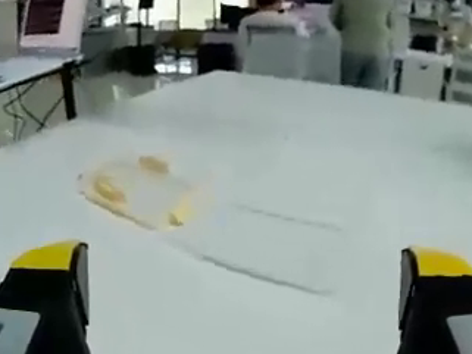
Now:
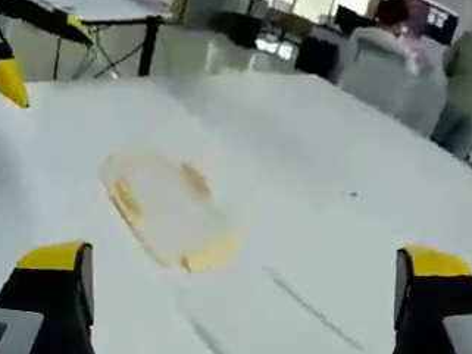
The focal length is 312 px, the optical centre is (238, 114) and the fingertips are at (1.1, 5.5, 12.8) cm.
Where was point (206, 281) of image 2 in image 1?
[194, 226]
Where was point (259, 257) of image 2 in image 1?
[231, 200]
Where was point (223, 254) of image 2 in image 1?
[198, 205]
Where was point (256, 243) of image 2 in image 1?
[220, 191]
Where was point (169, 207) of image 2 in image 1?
[143, 189]
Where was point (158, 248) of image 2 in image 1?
[146, 219]
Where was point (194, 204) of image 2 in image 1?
[161, 181]
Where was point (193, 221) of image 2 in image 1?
[165, 191]
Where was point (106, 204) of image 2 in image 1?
[91, 206]
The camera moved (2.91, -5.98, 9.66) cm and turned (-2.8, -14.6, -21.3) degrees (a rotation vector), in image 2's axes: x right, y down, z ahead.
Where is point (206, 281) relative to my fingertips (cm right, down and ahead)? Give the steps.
In image 1: (194, 226)
Lens distortion: too large to triangulate
Depth by eye ≈ 28.0 cm
Right of the camera ≈ -3.3 cm
Down from the camera ≈ 16.8 cm
From the fingertips = (right, down, depth) - fingertips = (-3.3, 16.8, 28.0) - (1.1, 5.5, 12.8) = (-4.4, 11.3, 15.2) cm
Between the fingers? no
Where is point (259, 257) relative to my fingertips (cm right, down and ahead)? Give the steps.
In image 1: (231, 200)
Lens distortion: too large to triangulate
Depth by eye ≈ 32.8 cm
Right of the camera ≈ 2.3 cm
Down from the camera ≈ 16.3 cm
From the fingertips = (right, down, depth) - fingertips = (2.3, 16.3, 32.8) - (1.1, 5.5, 12.8) = (1.2, 10.8, 20.0) cm
Between the fingers? no
